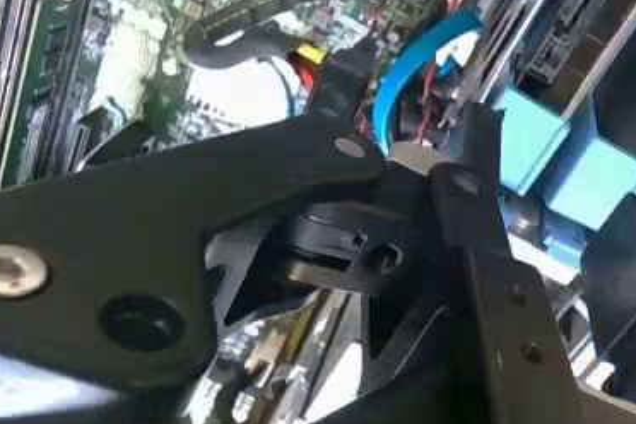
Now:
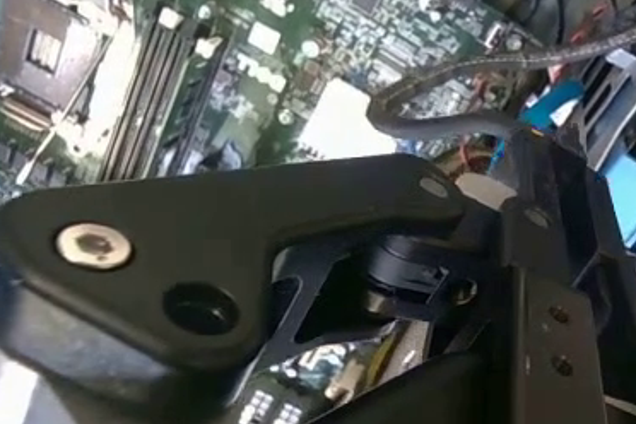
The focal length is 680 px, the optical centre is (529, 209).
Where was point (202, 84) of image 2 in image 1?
[69, 31]
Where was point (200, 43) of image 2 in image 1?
out of view
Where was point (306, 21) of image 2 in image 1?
out of view
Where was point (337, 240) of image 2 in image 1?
on the gripper
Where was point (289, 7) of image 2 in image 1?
out of view
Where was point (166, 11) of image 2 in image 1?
out of view
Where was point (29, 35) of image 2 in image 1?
out of view
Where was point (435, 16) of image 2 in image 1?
out of view
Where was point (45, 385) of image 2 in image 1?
out of view
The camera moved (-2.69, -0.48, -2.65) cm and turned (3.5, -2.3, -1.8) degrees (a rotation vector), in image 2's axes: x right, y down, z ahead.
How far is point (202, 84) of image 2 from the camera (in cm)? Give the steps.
Match in image 1: (69, 31)
Lens distortion: too large to triangulate
Depth by eye ≈ 34.3 cm
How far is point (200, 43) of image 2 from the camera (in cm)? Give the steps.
Match in image 1: out of view, so can't triangulate
Depth by eye ≈ 32.3 cm
